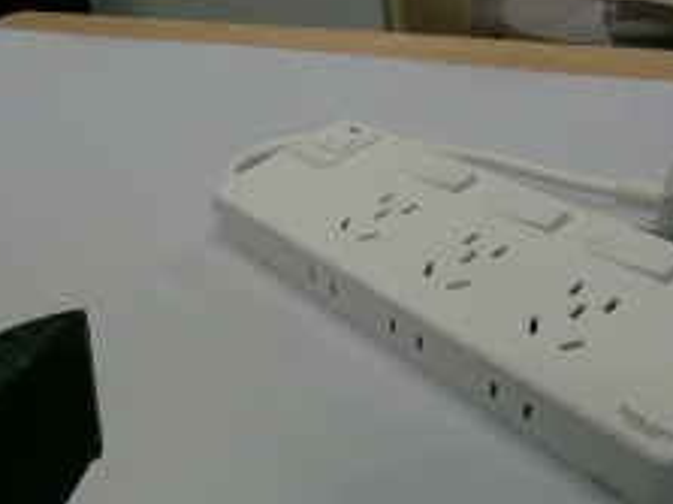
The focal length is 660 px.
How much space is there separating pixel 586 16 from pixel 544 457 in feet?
6.248

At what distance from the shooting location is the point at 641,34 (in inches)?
78.06

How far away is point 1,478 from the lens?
2.70 inches

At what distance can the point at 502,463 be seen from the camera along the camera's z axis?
196 millimetres

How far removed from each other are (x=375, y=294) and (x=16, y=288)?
17.1cm

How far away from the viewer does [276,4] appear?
162.8cm

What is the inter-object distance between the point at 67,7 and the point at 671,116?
1563 mm

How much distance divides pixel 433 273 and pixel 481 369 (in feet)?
0.138

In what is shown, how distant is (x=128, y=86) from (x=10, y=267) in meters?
0.205

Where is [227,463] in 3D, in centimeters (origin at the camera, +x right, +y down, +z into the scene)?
(-3.5, 6.8, 20.8)

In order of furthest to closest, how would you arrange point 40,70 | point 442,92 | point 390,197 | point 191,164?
1. point 40,70
2. point 442,92
3. point 191,164
4. point 390,197

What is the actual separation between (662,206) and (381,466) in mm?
150

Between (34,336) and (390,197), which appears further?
(390,197)

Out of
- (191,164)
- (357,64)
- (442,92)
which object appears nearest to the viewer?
(191,164)

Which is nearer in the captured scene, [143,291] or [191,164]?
[143,291]

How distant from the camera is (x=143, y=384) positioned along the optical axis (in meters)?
0.239

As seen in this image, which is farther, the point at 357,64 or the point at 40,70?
the point at 40,70

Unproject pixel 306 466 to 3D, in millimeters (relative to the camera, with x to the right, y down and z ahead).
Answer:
(-10, 68, 203)

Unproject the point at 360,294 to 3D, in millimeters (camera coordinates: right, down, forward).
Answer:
(9, 16, 240)

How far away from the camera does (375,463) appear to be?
0.662ft

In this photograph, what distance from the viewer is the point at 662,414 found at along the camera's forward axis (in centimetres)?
17.5

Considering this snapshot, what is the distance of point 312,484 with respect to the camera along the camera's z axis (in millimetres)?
198

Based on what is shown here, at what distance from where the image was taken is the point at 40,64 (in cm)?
53.2
